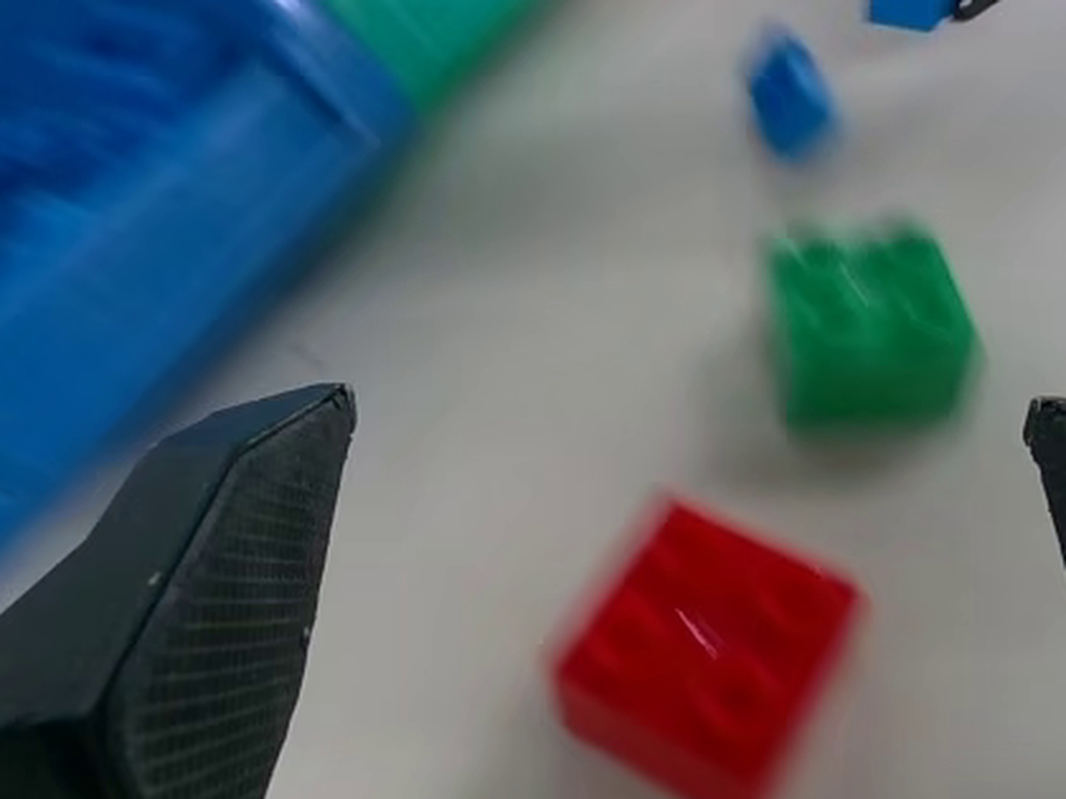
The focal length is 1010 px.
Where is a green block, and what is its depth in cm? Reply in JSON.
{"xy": [869, 315], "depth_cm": 17.7}
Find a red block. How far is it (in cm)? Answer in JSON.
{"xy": [701, 663], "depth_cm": 13.0}
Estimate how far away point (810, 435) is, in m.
0.183
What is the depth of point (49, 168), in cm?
21.7
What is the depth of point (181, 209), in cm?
17.5
